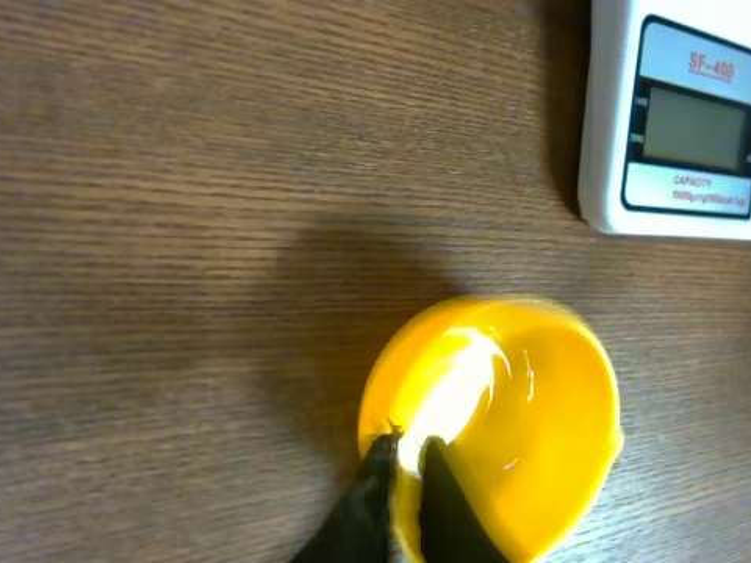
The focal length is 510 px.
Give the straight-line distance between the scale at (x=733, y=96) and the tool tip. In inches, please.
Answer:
around 6.3 inches
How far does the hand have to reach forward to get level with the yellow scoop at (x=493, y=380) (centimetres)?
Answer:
around 4.3 centimetres
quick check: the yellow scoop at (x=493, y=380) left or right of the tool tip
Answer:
right
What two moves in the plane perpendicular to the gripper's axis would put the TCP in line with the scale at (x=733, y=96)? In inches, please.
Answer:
right 4.2 inches and up 2.1 inches
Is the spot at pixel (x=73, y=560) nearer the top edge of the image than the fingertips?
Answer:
no
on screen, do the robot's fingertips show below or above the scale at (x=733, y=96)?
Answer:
below
